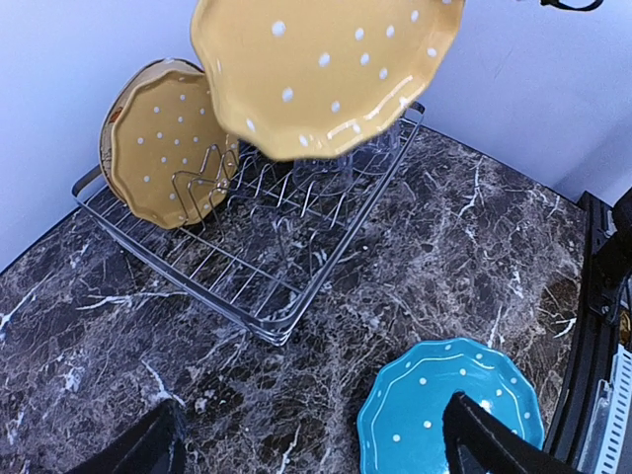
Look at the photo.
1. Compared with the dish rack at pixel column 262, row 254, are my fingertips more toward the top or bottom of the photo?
The fingertips are closer to the bottom edge than the dish rack at pixel column 262, row 254.
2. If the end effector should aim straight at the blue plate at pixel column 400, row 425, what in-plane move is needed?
Move 0.08 m right and 0.18 m down.
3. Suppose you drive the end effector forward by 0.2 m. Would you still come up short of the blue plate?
No.
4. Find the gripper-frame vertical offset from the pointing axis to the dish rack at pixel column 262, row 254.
Move the gripper 0.10 m down.
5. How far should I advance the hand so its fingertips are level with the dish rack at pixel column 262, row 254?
Approximately 0.31 m.
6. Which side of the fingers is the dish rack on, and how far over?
About 0.06 m left.
